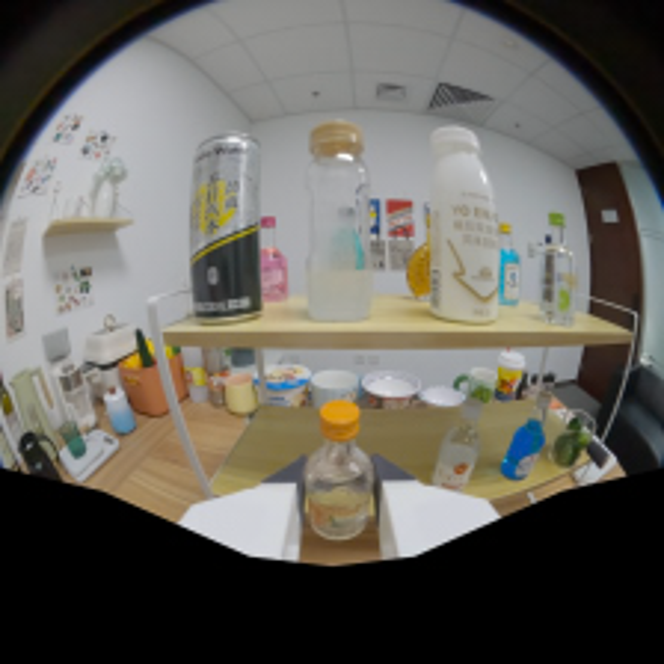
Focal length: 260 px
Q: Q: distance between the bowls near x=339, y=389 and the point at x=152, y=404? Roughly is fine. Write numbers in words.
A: Fifty-one centimetres.
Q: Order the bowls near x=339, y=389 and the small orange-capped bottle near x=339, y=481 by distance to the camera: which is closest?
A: The small orange-capped bottle.
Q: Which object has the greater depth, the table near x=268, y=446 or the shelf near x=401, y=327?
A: The table.
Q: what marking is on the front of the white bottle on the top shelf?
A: it has gold-brown lettering and an angular arrow-like line on it.
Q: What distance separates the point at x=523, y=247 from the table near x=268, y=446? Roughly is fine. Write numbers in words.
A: Two hundred forty-two centimetres.
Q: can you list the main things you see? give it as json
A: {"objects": ["can", "bottles", "bowls", "cups", "rack with wooden shelves", "wall shelf", "orange container", "wall pictures", "ceiling vents", "door", "gripper"]}
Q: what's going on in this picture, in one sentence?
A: a fisheye view of a white-walled room shows a gripper around a small clear bottle, in front of a two-level rack holding bottles, a can, bowls and cups.
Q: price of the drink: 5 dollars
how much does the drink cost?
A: 5 dollars
